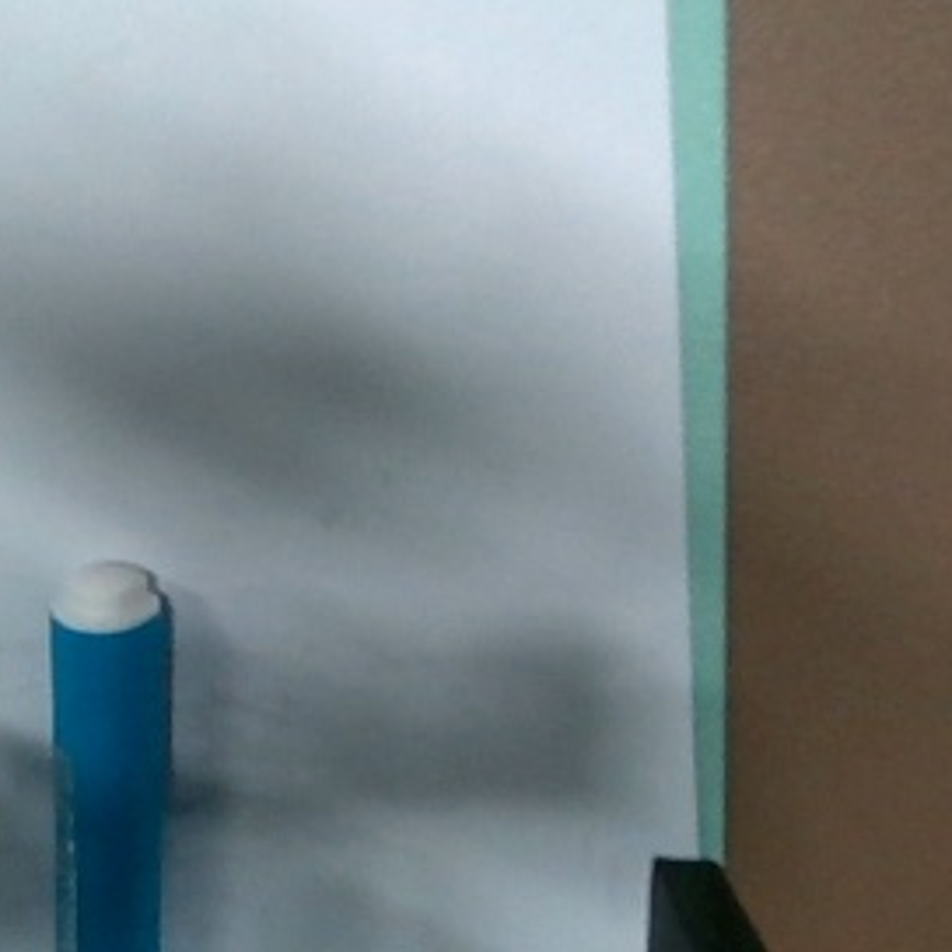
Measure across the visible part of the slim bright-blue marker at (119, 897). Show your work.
Real span ≈ 1.5 cm
Endpoints: (57, 897), (162, 897)
Span in pixels = 162 - 57 = 105 px
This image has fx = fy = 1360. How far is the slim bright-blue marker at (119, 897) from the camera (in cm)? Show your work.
Distance = focal length * real span / span in pixels = 1360 * 1.5 / 105 = 19.4 cm
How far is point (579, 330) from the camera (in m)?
0.193
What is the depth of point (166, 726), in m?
0.198
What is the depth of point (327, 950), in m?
0.211
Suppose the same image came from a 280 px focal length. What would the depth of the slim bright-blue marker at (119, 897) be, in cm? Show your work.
Distance = focal length * real span / span in pixels = 280 * 1.5 / 105 = 4.0 cm
